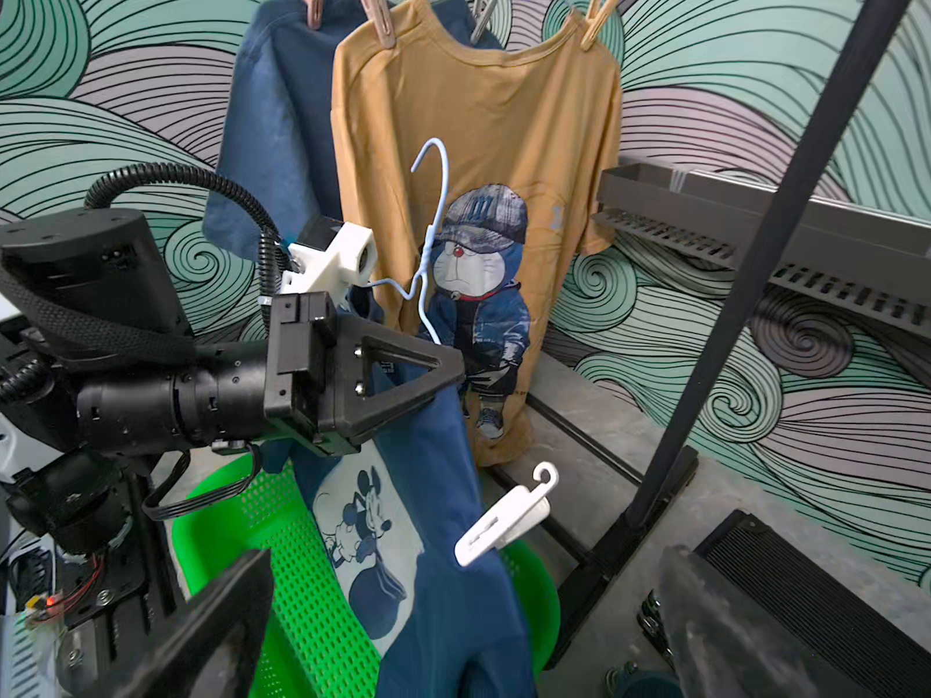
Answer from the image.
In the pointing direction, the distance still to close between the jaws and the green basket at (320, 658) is 6.5 inches.
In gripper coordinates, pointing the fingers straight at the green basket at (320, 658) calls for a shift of 5.7 inches to the left and 14.4 inches down.
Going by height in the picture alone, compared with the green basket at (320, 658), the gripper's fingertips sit higher.
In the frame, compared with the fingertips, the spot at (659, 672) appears lower.
